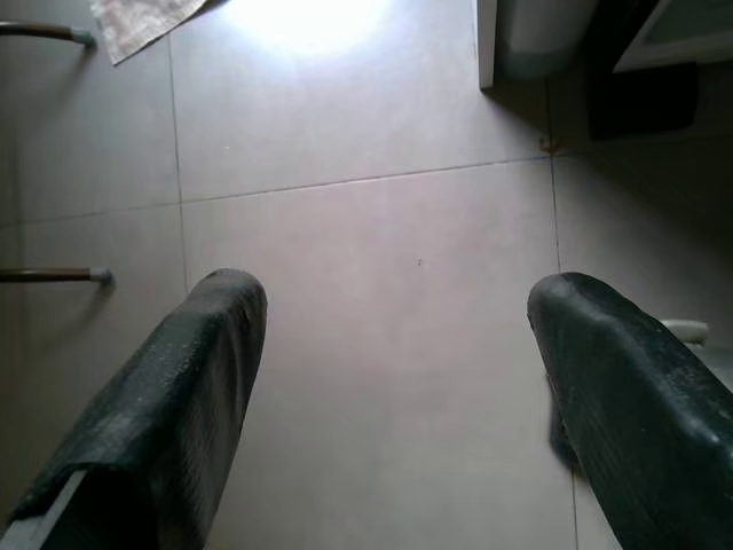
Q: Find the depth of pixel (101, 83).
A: 0.814 m.
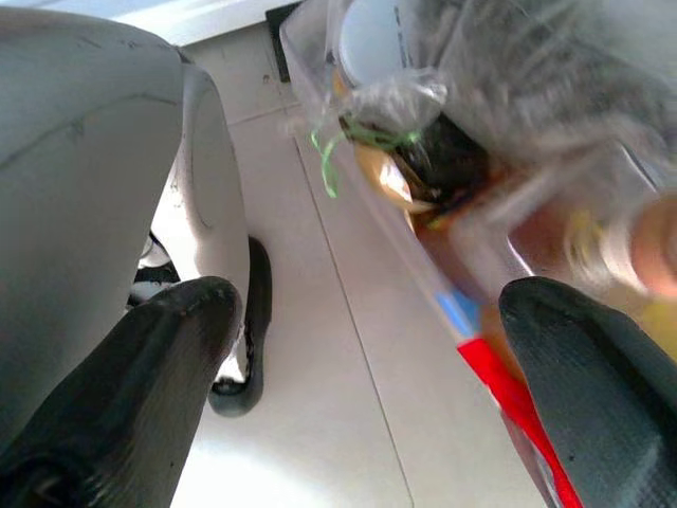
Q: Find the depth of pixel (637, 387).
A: 0.061 m.
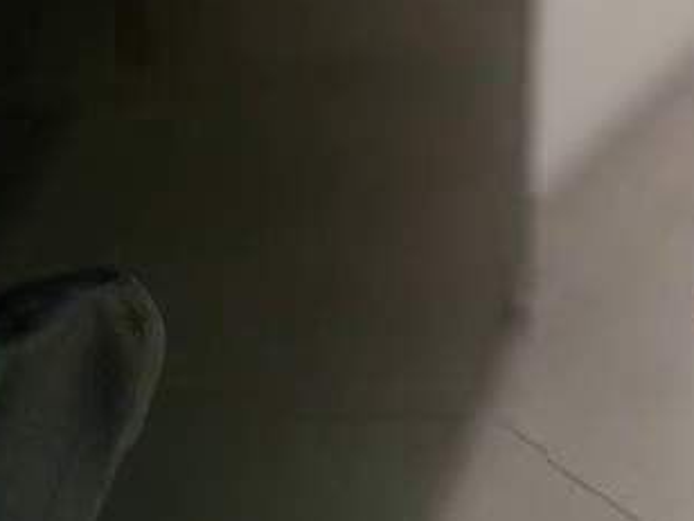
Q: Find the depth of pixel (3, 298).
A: 0.090 m.
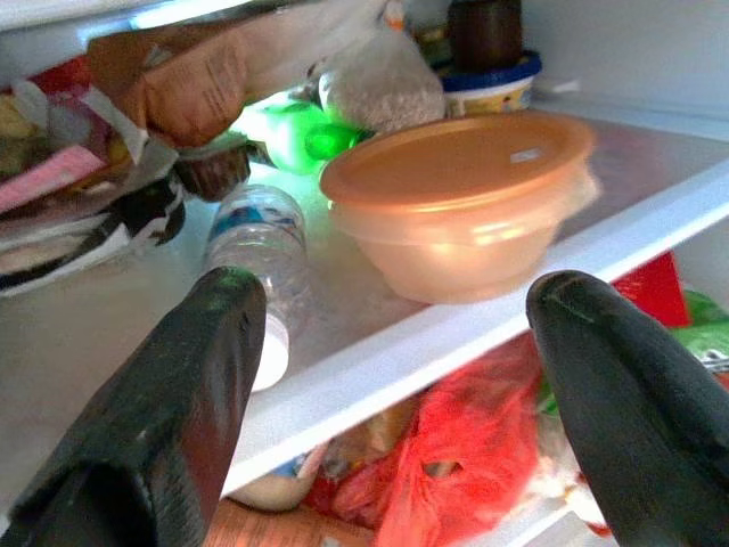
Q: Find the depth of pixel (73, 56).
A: 0.415 m.
